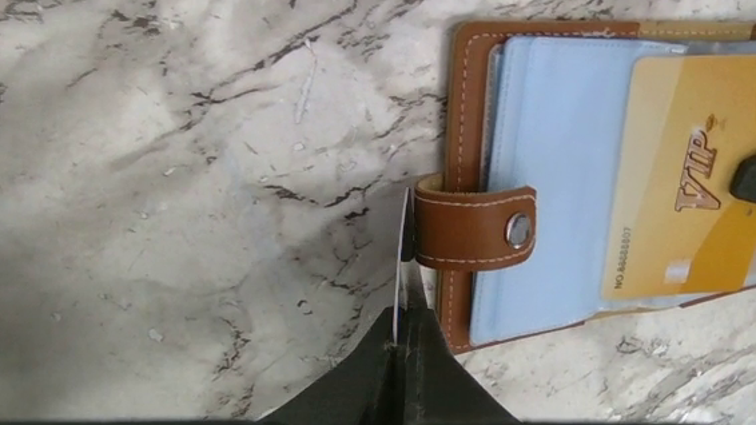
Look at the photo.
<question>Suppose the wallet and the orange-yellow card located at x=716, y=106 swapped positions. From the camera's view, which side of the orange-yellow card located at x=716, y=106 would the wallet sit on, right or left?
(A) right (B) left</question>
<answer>A</answer>
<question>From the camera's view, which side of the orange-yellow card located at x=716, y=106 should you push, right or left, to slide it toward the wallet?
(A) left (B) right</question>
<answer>B</answer>
